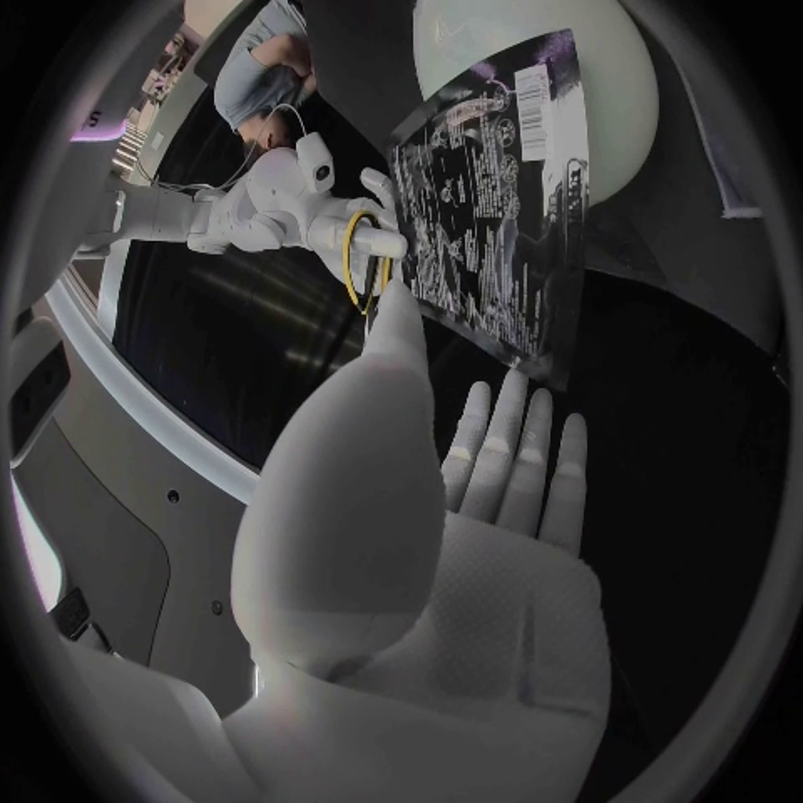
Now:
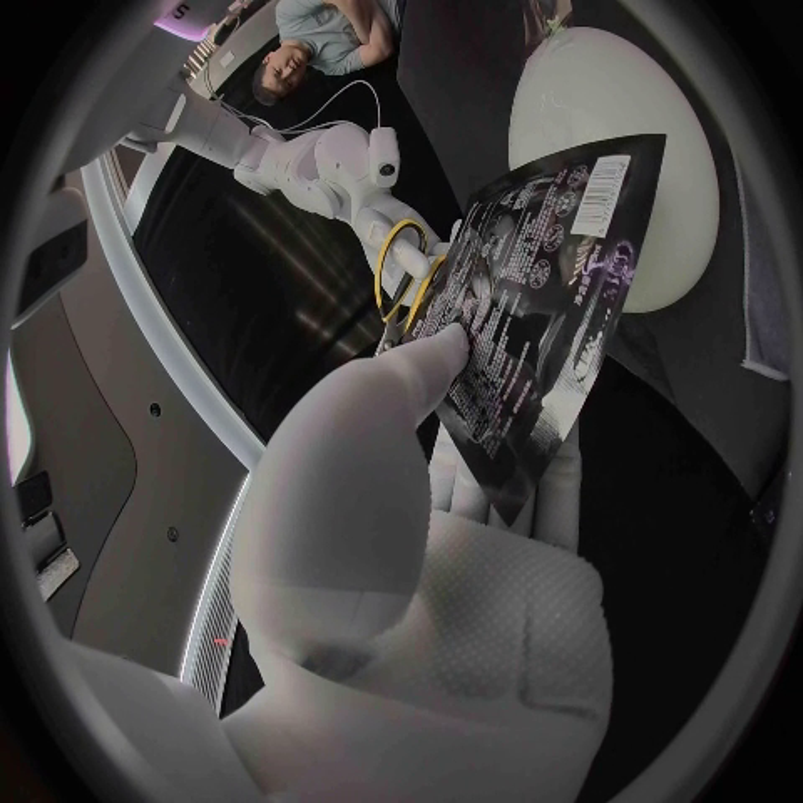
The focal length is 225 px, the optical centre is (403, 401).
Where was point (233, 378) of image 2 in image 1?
[240, 439]
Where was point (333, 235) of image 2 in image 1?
[299, 263]
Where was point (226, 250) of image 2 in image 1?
[203, 320]
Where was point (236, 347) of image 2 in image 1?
[236, 408]
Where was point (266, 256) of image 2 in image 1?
[242, 311]
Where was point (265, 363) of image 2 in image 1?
[267, 413]
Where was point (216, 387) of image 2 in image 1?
[227, 453]
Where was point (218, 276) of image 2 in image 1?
[202, 348]
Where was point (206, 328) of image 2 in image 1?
[203, 401]
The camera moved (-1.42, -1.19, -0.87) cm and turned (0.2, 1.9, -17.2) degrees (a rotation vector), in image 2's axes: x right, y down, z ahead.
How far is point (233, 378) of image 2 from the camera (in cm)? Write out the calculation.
Match in image 1: (240, 439)
Lens distortion: too large to triangulate
Estimated depth ≈ 130.7 cm
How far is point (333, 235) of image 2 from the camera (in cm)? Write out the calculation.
Match in image 1: (299, 263)
Lens distortion: too large to triangulate
Estimated depth ≈ 98.2 cm
